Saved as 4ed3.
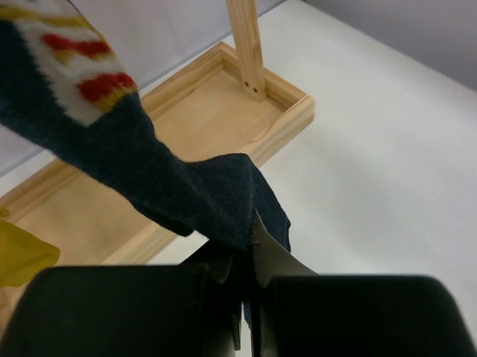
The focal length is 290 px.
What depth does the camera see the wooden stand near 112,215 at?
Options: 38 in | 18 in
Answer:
18 in
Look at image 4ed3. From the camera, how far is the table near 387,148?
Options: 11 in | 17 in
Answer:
17 in
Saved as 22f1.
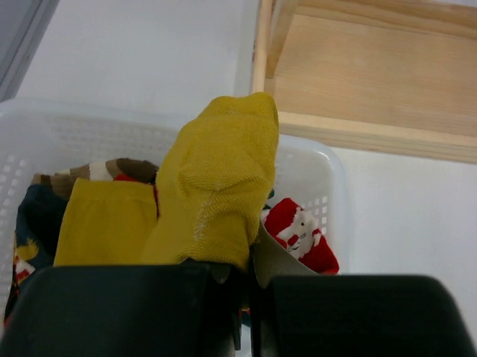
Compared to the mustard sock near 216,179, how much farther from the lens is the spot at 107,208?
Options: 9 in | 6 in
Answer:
6 in
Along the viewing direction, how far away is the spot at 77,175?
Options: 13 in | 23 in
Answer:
13 in
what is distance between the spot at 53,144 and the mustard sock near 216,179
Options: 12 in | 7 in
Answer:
12 in
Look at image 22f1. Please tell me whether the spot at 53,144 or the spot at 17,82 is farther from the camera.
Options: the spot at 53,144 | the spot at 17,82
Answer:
the spot at 17,82
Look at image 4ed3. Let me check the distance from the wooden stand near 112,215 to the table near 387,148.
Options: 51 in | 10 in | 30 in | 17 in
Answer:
17 in
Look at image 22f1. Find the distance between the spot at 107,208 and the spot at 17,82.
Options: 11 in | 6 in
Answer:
11 in
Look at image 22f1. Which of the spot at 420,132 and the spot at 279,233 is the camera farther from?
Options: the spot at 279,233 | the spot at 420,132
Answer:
the spot at 420,132
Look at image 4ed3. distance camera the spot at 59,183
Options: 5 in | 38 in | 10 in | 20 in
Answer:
20 in
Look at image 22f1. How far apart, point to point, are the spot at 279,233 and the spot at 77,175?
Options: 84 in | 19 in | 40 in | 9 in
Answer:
9 in
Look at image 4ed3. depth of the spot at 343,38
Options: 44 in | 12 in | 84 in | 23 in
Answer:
23 in
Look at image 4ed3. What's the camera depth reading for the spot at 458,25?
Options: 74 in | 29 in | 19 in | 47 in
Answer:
19 in
